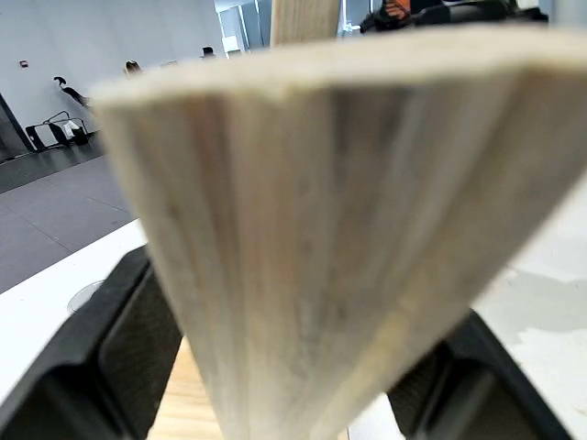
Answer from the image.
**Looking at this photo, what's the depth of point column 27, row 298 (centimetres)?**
approx. 36.0 cm

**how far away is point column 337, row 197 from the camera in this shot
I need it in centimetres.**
approx. 4.4 cm

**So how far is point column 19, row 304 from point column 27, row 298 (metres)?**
approx. 0.011 m

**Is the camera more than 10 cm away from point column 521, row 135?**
no

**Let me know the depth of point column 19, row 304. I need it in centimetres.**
approx. 35.1 cm

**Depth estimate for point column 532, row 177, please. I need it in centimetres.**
approx. 4.3 cm

